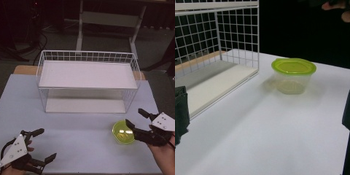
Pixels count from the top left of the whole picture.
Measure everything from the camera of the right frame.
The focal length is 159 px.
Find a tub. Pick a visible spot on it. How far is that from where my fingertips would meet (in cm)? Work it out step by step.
Where the fingertips would meet: pixel (264, 98), depth ≈ 11.4 cm
Tub: pixel (293, 76), depth ≈ 34.5 cm
Ahead = object depth - fingertip depth = 34.5 - 11.4 = 23.1 cm
Right of the fingertips ≈ 8.3 cm
Down from the fingertips ≈ -3.2 cm
Straight-line distance = √(ahead² + right² + down²) = √(23.1² + 8.3² + (-3.2)²) = 24.8 cm
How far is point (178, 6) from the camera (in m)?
0.232
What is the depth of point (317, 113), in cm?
32.0
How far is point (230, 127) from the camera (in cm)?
29.0
